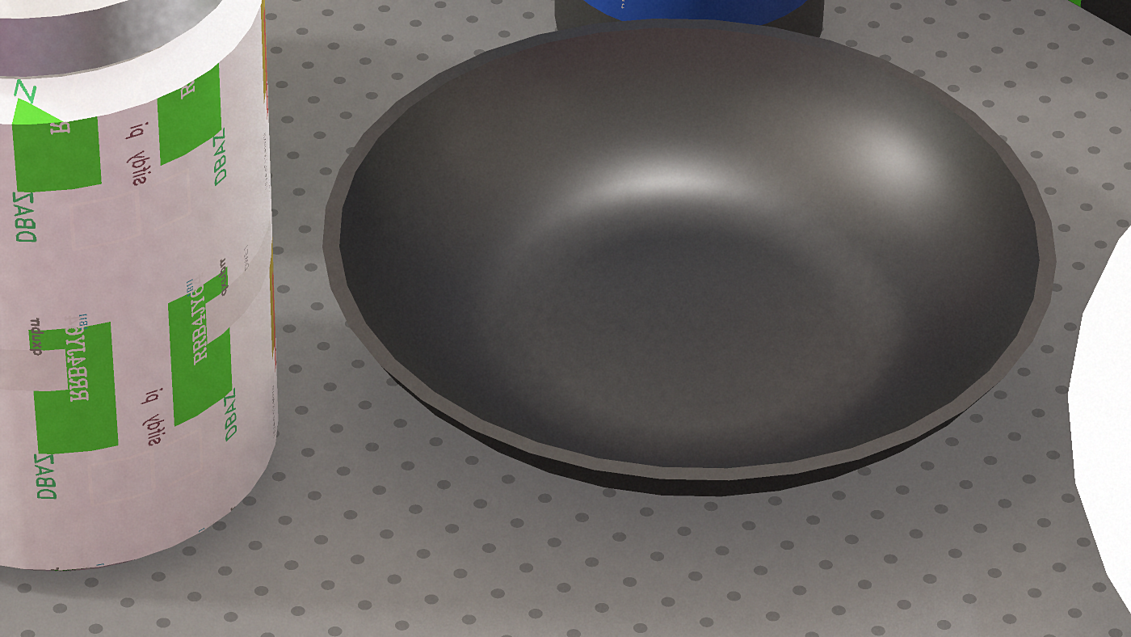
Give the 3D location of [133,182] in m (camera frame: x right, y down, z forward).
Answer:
(-0.068, -0.021, 0.669)

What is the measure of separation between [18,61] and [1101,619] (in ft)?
0.684

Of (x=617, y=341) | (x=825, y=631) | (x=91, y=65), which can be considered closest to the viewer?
(x=91, y=65)

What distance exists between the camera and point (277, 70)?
83.5cm

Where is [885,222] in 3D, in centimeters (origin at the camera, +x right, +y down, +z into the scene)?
(5.9, -1.8, 78.8)

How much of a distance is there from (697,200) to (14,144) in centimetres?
17.8

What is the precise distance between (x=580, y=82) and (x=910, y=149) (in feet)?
0.209

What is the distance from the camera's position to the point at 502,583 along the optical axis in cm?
72.4

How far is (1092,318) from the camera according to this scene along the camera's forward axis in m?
0.749

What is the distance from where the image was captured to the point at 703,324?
77.2 cm

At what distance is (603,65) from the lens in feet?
2.635

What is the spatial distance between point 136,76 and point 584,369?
0.132m

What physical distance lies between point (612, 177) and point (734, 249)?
0.094ft

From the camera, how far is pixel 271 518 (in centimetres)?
73.6

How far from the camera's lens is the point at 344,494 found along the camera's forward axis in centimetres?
74.1

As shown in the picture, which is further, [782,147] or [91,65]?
[782,147]

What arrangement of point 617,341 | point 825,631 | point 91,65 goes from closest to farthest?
point 91,65
point 825,631
point 617,341

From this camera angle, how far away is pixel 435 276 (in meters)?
0.773

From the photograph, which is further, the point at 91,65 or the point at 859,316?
the point at 859,316

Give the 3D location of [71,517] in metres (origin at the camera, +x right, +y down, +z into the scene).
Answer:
(-0.082, 0.033, 0.709)

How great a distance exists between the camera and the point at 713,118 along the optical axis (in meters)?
0.804

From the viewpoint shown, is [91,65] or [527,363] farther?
[527,363]

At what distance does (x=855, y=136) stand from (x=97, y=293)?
0.581ft
